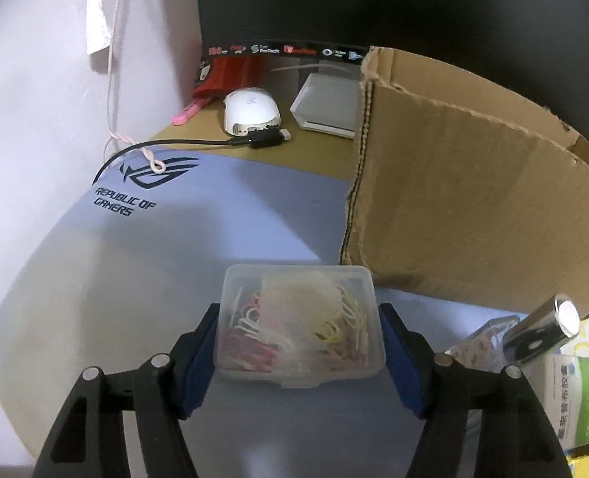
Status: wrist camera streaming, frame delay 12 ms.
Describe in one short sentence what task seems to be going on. The gripper seems to be handling a small clear plastic case of paper clips.
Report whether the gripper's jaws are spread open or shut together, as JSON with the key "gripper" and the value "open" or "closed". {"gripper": "open"}
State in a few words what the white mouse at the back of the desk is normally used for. Controlling a computer's pointer
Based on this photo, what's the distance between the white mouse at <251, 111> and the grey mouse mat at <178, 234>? Looks like 16.1cm.
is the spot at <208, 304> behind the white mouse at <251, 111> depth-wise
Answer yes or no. No.
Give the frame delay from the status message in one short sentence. The frame delay is 12 ms.
